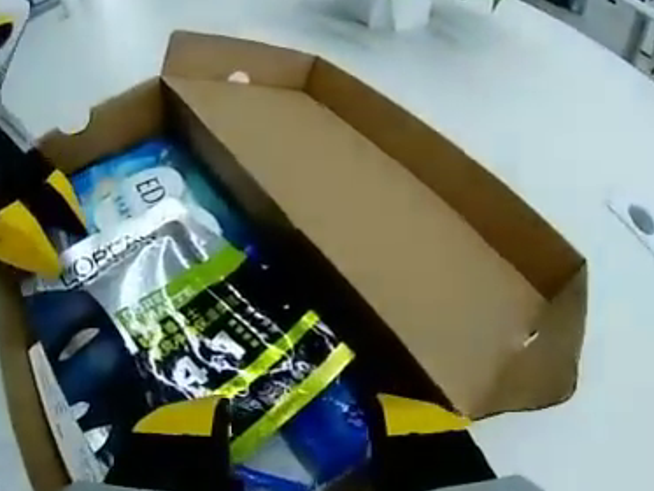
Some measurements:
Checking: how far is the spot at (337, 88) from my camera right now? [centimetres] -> Approximately 31.6cm.
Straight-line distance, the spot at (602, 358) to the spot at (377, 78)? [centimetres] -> Best guess: 36.8cm.
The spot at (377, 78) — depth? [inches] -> Close to 15.8in.
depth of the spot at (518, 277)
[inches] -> The camera is 8.8in from the spot at (518, 277).
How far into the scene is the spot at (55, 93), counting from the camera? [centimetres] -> That's 42.2cm.
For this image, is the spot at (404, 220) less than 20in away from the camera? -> yes
